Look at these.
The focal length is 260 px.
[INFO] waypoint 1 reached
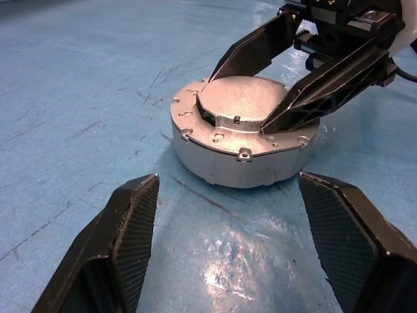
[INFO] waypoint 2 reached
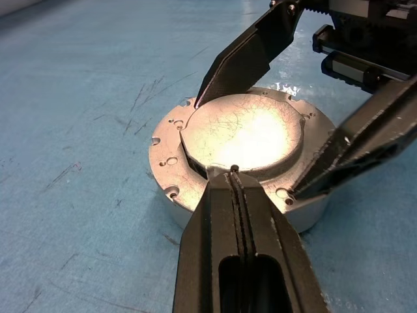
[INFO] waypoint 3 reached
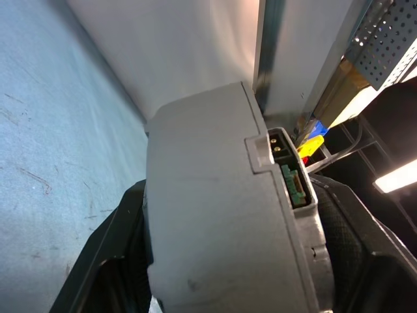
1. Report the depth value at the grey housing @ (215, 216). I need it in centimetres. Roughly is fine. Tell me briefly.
Close to 6 cm.
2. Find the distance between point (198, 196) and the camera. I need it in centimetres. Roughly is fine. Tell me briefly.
Point (198, 196) sits about 6 cm away.
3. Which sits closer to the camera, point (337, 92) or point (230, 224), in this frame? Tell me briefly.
Closer: point (230, 224)
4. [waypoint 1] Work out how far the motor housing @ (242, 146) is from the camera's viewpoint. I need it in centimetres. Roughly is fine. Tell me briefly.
The motor housing @ (242, 146) sits about 13 cm away.
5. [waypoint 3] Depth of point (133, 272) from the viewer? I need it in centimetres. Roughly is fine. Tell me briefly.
Estimated at 6 cm.
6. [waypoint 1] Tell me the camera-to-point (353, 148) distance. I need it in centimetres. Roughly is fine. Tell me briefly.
Point (353, 148) sits about 19 cm away.
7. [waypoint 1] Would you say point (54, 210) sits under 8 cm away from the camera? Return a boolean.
false
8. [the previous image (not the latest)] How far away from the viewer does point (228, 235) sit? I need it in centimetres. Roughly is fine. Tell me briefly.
Close to 7 cm.
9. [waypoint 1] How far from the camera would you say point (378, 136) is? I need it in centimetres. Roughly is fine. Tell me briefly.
Its depth is about 20 cm.
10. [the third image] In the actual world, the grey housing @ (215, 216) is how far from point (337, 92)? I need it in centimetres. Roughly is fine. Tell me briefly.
It's about 62 cm.
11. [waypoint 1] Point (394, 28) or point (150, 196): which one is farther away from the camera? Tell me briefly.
Point (394, 28), it's more distant.
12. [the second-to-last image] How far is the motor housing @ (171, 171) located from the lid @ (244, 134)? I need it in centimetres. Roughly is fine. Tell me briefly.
Best guess: 4 cm.
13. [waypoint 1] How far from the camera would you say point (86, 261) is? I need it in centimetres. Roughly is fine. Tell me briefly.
About 6 cm from the camera.
